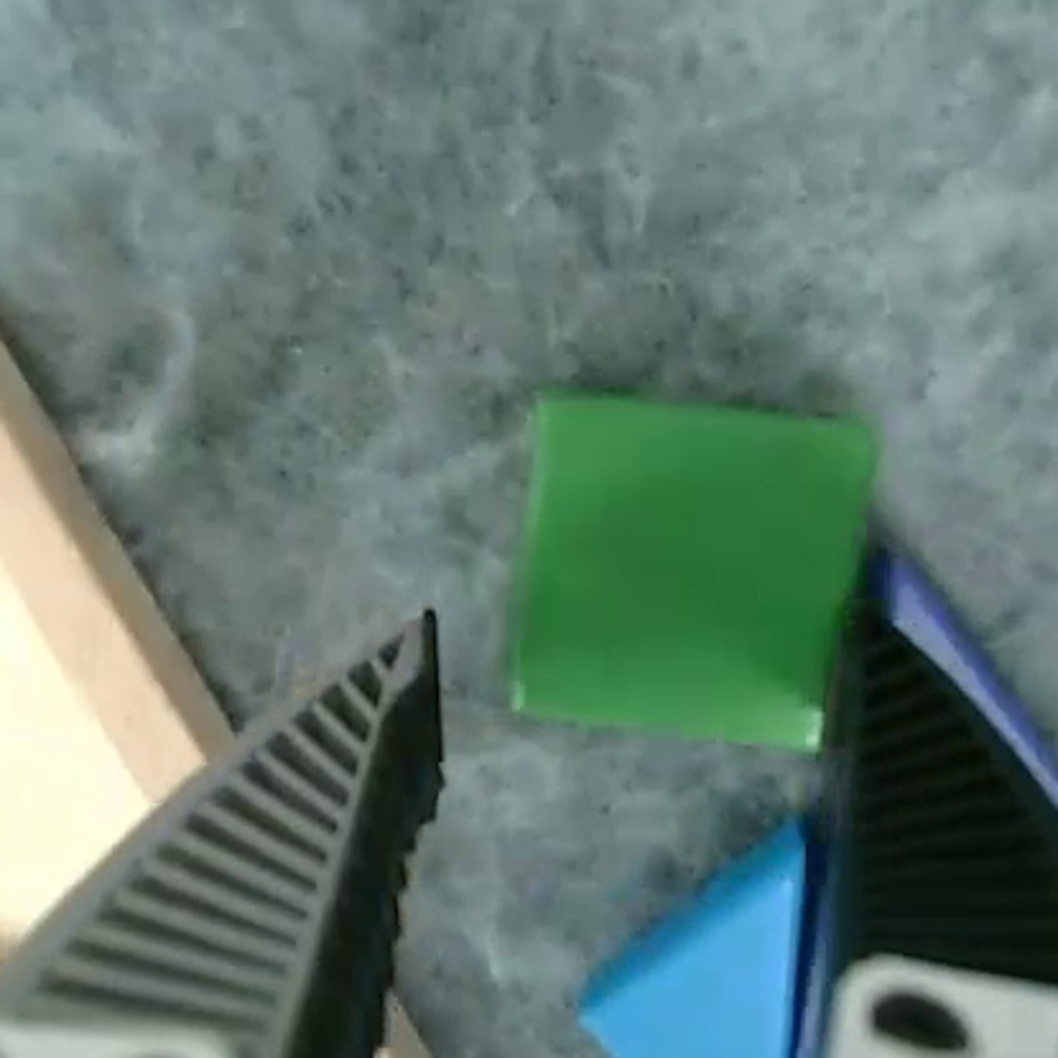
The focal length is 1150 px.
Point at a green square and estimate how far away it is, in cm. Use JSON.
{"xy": [689, 564], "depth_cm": 11.9}
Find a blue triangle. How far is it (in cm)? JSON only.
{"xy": [720, 1005], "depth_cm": 13.2}
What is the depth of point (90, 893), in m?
0.085
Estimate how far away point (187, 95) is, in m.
0.123
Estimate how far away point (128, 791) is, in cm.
13.5
